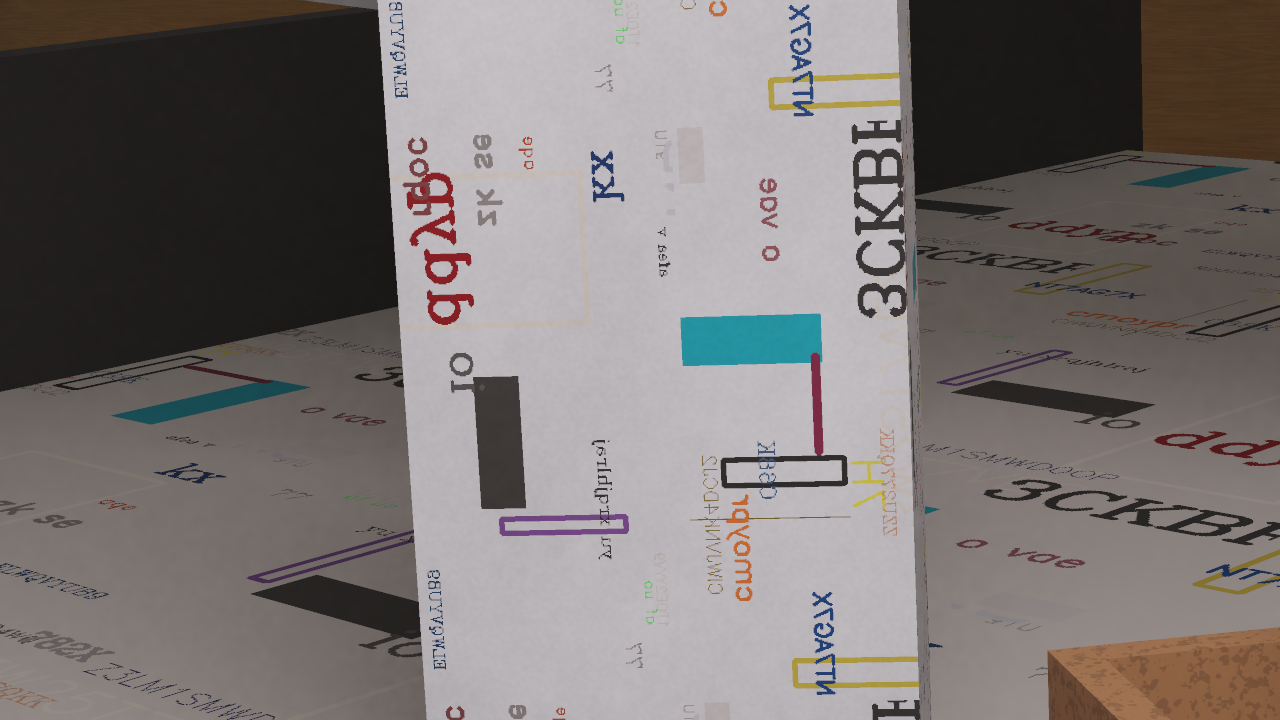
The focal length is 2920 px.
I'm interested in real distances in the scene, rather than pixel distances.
point (x=316, y=23) distance from point (x=609, y=41)	61.8 centimetres
sensor-to-point (x=609, y=41) distance	40.9 centimetres
nearer of point (x=1153, y=332) and point (x=22, y=22)	point (x=1153, y=332)
farther from lens, point (x=316, y=23) or point (x=759, y=206)	point (x=316, y=23)
distance point (x=1042, y=713) to point (x=22, y=22)	421.0 centimetres
